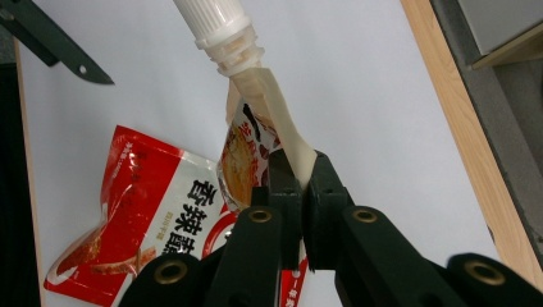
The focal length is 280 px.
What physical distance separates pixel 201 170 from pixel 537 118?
1.72 metres

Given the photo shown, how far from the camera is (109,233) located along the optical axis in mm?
236

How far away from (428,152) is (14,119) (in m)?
0.54

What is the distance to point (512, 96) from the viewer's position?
1333 mm

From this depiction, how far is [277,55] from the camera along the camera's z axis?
35.1 cm

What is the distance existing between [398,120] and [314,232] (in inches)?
13.45

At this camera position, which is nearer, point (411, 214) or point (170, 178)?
point (170, 178)

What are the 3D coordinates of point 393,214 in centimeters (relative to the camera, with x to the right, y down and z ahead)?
(14.9, 7.4, 33.7)

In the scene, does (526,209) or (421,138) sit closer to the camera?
(421,138)

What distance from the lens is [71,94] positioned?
27.8 centimetres

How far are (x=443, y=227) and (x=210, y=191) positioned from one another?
0.962 ft

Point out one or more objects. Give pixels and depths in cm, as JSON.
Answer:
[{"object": "pouch", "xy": [274, 111], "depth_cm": 8.7}, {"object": "cap", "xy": [214, 22], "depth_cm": 7.5}]

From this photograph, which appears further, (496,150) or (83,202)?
(496,150)

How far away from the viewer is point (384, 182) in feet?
1.13

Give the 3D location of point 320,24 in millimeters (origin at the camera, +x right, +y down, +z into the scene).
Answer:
(68, -176, 380)

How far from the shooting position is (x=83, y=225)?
0.25m

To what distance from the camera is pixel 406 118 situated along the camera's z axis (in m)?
0.38

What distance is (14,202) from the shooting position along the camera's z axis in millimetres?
314
